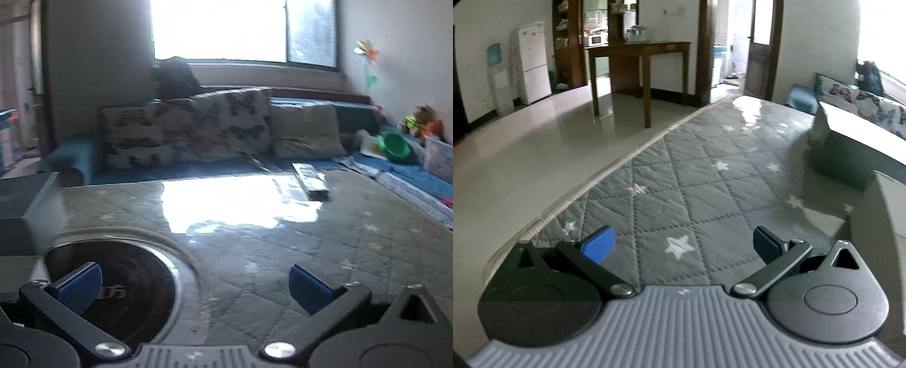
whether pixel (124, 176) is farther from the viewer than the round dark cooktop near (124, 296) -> yes
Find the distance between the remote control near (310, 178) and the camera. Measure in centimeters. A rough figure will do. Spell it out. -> sixty centimetres
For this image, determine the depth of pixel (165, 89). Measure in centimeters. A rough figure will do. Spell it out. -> one hundred ninety centimetres
